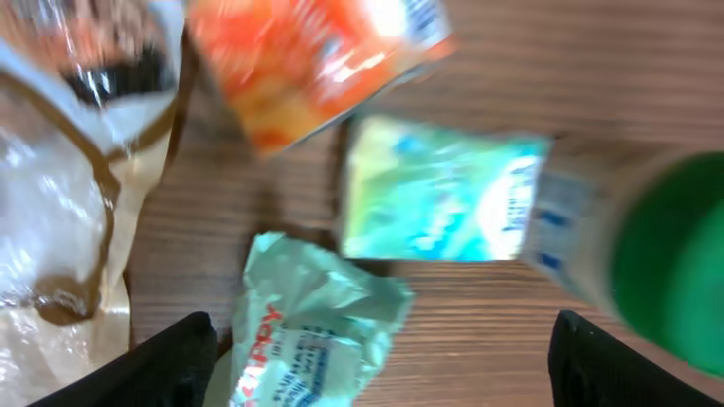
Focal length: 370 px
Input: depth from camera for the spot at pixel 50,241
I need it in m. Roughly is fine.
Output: 0.12 m
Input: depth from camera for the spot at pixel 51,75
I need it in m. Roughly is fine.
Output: 0.10 m
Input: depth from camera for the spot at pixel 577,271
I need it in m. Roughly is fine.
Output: 0.13 m
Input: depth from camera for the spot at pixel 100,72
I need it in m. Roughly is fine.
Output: 0.11 m
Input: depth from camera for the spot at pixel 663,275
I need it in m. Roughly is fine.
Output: 0.10 m
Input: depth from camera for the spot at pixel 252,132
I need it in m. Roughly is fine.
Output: 0.11 m
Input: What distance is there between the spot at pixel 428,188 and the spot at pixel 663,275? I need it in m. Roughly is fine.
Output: 0.07 m
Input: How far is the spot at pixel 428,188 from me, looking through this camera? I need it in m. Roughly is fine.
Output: 0.13 m
